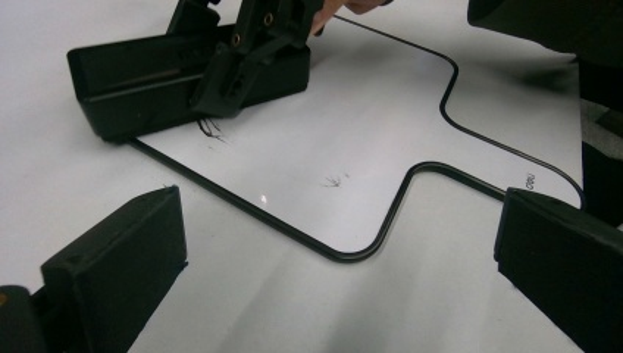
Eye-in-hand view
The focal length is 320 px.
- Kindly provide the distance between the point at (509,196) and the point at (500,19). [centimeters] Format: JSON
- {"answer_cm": 17.1}
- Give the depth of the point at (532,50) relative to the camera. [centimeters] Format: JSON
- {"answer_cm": 29.1}
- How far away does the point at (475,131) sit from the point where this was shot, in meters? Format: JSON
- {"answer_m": 0.210}
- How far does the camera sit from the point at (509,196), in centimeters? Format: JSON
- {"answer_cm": 8.1}
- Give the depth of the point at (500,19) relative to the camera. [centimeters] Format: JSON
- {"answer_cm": 19.9}
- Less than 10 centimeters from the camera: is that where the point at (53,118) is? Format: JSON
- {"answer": false}
